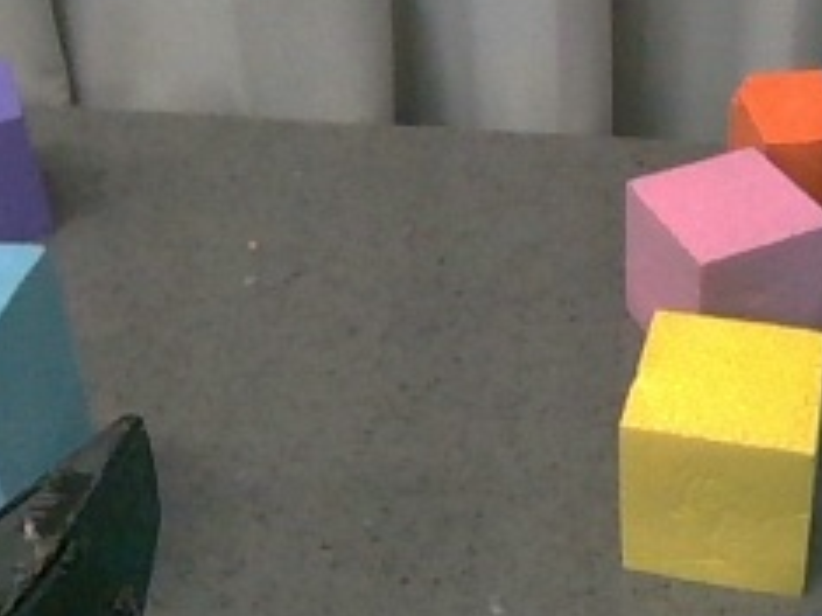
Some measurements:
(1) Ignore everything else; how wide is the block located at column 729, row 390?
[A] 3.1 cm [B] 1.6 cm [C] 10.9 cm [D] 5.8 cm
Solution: D
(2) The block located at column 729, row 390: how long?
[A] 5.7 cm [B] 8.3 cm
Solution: B
